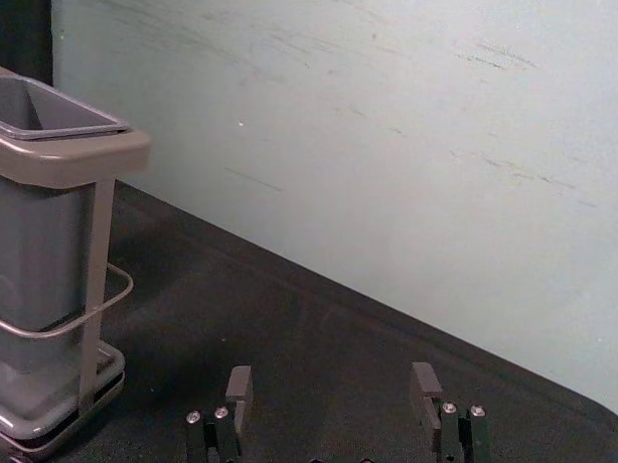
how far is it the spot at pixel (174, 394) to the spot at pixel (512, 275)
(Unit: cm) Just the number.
59.3
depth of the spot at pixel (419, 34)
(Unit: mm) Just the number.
585
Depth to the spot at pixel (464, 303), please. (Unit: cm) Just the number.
70.9
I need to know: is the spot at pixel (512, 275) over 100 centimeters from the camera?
nope
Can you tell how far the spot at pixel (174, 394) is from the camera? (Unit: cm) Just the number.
25.6
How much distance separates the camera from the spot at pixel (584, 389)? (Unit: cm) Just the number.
69.4
